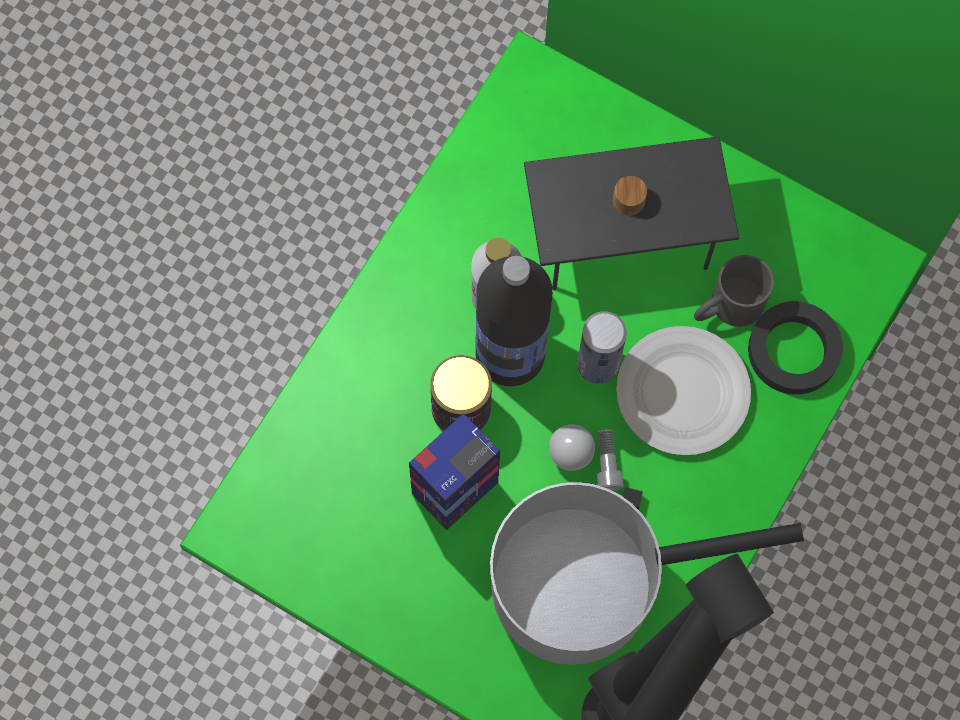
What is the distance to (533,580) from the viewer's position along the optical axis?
2.550 metres

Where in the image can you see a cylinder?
(629, 195)

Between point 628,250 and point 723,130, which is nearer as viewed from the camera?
point 628,250

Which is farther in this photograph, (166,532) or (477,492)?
(166,532)

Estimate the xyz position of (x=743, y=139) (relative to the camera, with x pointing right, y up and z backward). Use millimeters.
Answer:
(369, 309, -2940)

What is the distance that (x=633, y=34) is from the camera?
2.845 meters

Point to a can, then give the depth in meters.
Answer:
(461,391), 2.511 meters

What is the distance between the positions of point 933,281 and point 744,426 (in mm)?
944

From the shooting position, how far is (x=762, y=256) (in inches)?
105.63

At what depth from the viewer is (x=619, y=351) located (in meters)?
2.523

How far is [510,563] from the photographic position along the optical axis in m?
2.556

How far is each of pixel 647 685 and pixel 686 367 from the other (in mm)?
659

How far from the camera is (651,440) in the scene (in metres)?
2.594

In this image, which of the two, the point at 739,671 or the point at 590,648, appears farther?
the point at 739,671

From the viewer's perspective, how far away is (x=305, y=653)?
3245 mm

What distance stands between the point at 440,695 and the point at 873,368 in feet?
3.869

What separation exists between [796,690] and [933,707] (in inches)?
8.32

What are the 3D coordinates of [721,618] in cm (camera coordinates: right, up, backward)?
(23.3, -24.9, -202.3)

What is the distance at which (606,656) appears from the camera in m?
2.523
